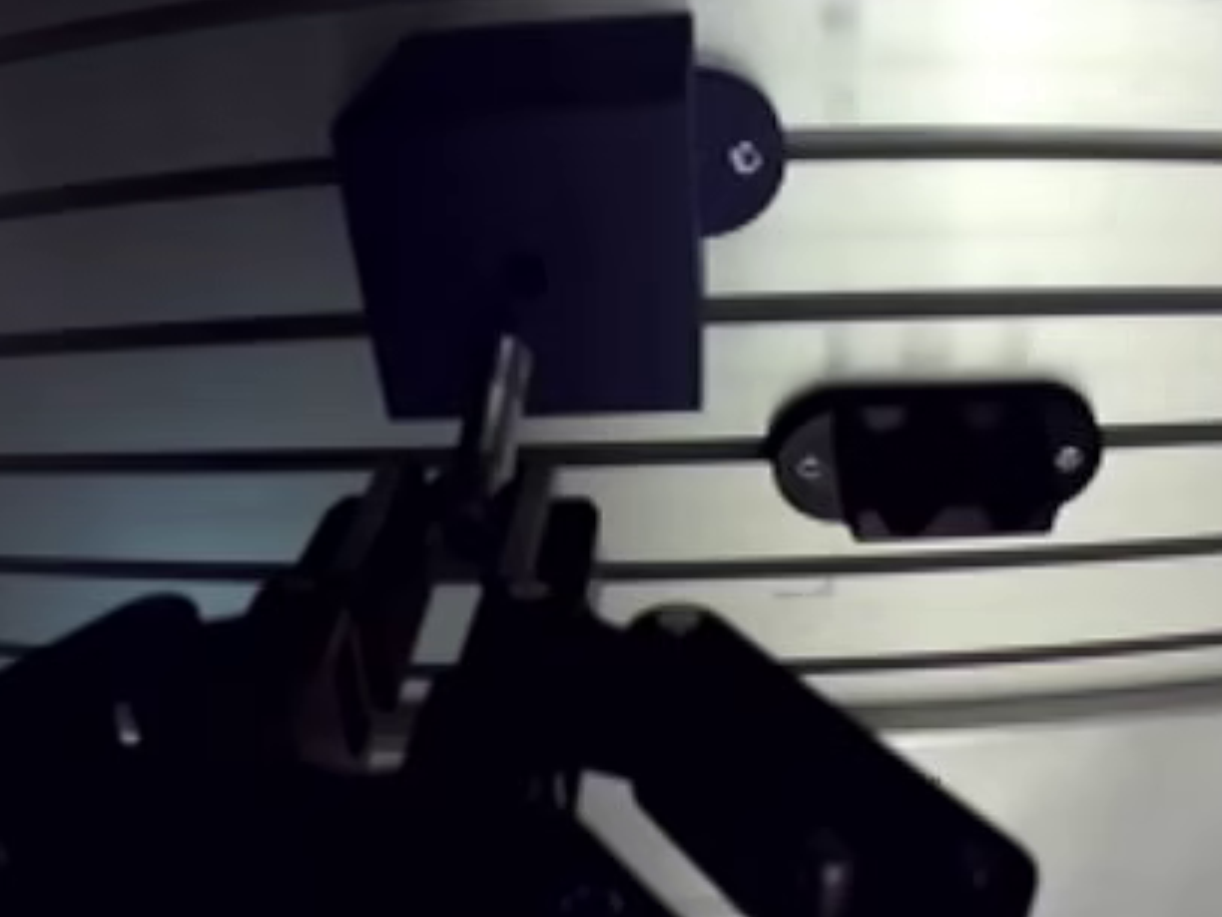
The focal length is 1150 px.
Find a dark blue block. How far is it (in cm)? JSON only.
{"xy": [513, 133], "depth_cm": 22.6}
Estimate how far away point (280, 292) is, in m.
0.328
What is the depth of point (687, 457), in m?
0.361
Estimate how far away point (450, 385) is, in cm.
25.9
